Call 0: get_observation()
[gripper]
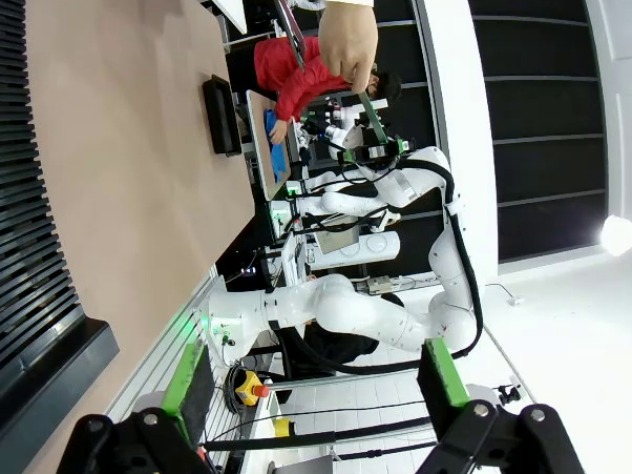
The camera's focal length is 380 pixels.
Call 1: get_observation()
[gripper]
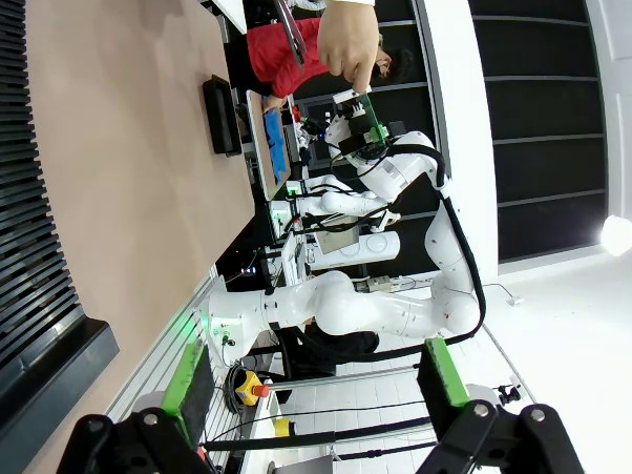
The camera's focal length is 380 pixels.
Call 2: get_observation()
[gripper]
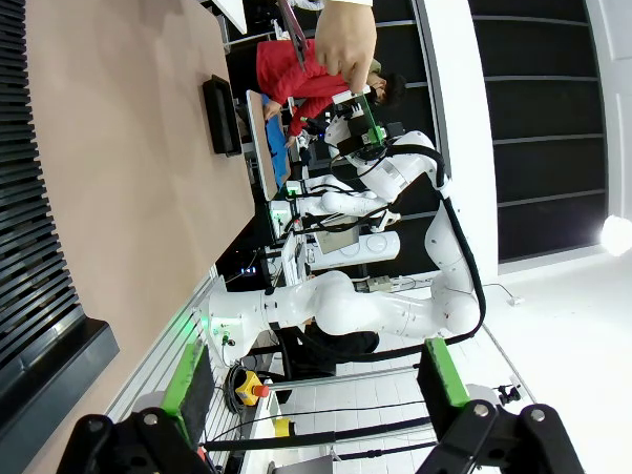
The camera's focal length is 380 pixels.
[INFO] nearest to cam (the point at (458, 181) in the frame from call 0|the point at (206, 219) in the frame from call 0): The point at (206, 219) in the frame from call 0.
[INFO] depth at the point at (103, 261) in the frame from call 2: 36.1 cm.
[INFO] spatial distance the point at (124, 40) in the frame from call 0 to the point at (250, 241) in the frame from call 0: 172.6 cm.
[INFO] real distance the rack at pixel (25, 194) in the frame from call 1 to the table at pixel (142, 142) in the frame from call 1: 27.2 cm.
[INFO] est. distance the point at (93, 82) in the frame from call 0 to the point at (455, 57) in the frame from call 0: 486.7 cm.
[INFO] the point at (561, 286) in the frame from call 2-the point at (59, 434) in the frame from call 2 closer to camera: The point at (59, 434) in the frame from call 2.
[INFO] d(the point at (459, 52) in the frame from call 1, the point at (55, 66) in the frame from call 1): 496.6 cm.
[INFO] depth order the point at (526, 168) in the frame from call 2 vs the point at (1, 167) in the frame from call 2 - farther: The point at (526, 168) in the frame from call 2.
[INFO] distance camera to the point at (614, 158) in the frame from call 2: 448.4 cm.
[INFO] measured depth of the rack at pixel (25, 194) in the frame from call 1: 23.1 cm.
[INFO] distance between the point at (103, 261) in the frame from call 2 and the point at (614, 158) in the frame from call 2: 646.4 cm.
